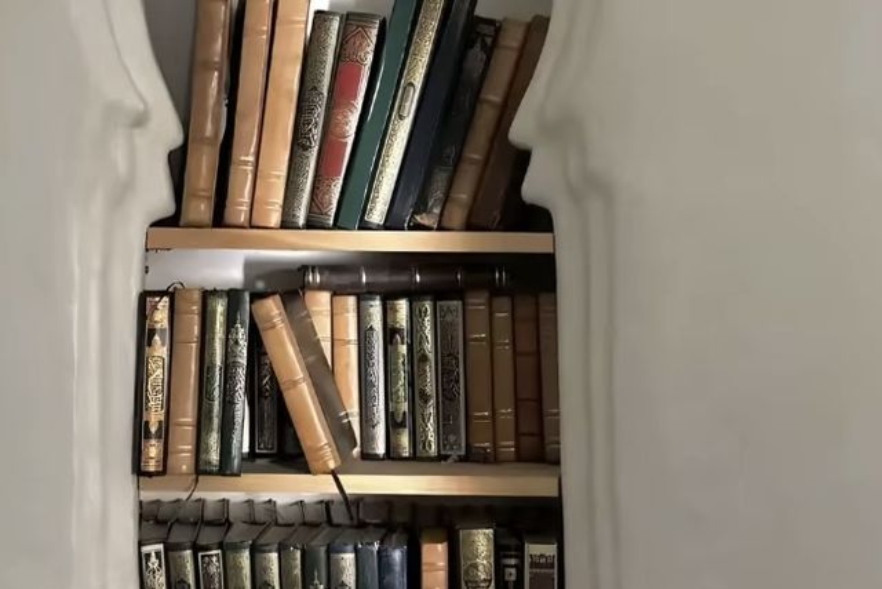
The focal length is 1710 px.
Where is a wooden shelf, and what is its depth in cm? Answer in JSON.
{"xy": [375, 483], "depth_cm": 181.9}
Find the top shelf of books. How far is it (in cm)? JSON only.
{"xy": [347, 242], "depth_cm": 183.2}
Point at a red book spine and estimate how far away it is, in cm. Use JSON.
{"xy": [343, 116], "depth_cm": 186.5}
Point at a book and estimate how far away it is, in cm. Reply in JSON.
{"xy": [208, 66], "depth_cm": 185.2}
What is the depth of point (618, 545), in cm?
174.7
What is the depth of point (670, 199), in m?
1.753
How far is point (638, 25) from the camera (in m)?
1.764
